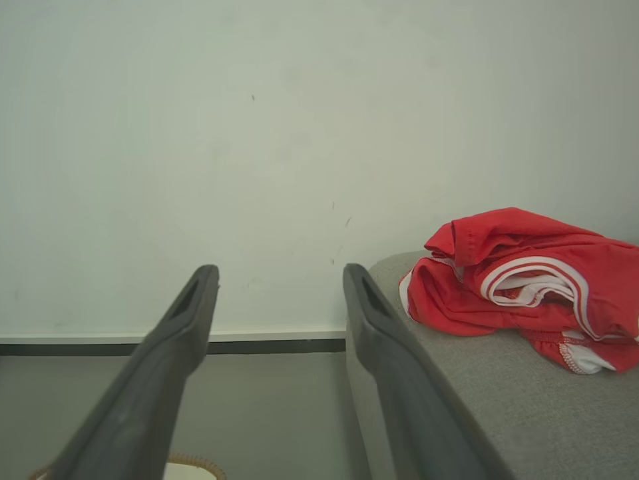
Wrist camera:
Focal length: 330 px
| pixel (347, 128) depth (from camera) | 617 mm |
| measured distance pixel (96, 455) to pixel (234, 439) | 640 mm |
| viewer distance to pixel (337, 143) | 625 mm |
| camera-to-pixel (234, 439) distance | 574 mm |
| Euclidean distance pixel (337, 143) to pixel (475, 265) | 381 mm |
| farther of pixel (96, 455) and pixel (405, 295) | Pixel (405, 295) |
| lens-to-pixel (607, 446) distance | 227 mm |
